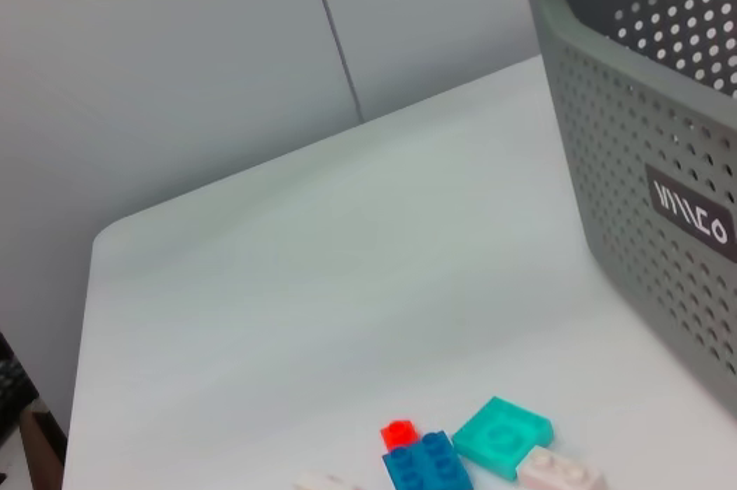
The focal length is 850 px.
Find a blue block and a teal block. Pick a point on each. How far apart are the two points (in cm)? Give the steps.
Blue block: pixel (426, 472), depth ≈ 37.8 cm
Teal block: pixel (502, 433), depth ≈ 38.2 cm
Gap in the image plane ≈ 3.8 cm
Depth gap = 38.2 − 37.8 = 0.4 cm
Total distance = √(gap in the image plane² + depth gap²) = √(3.8² + 0.4²) = 3.8 cm
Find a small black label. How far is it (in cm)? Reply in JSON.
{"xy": [706, 220], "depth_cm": 30.5}
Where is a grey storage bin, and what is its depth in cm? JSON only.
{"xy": [627, 69], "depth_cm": 30.6}
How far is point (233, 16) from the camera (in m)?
0.715
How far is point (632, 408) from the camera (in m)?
0.381
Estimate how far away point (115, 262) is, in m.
0.690
